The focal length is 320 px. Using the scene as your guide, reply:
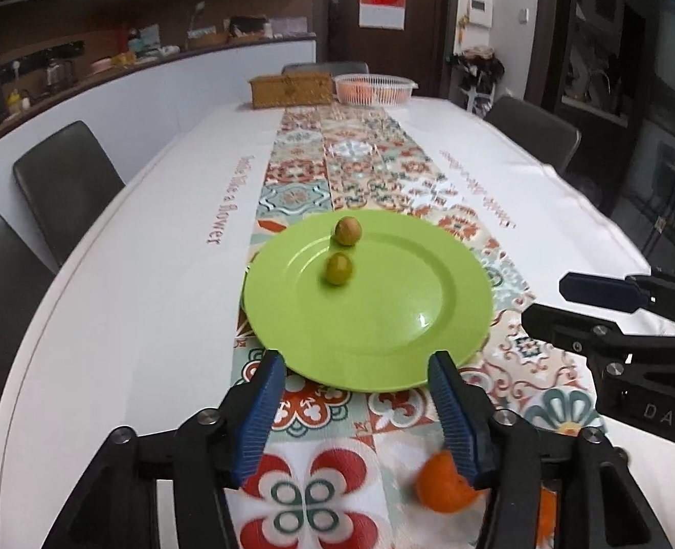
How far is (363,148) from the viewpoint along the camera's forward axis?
0.571 metres

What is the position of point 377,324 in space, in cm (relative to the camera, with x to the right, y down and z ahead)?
(3.3, 4.1, 25.7)

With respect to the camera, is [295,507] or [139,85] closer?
[295,507]

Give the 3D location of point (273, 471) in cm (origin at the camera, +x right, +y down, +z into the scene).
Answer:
(-4.3, 12.7, 17.2)

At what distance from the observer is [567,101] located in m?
1.442

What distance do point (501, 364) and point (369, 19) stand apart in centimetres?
241.4

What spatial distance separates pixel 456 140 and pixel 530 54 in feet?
4.876

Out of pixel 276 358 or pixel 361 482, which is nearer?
pixel 276 358

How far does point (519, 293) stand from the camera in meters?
0.285

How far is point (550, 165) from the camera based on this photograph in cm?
56.4

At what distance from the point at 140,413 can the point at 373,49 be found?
2461mm

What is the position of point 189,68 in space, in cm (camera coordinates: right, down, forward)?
(-90.3, -122.4, 143.5)

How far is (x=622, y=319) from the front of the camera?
249mm

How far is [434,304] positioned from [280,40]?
1.872 meters

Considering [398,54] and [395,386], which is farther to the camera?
[398,54]

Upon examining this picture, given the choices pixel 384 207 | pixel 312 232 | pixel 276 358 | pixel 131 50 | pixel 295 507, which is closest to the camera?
pixel 276 358

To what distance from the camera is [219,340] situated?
0.822 ft

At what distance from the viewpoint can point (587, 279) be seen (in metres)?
0.139

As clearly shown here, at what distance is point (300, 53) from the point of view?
1508 mm

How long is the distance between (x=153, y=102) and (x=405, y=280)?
1.704 m

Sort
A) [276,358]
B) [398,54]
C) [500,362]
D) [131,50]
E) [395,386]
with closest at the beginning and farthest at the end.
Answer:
[276,358], [395,386], [500,362], [131,50], [398,54]

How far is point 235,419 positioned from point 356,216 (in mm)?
294

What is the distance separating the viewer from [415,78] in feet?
6.673
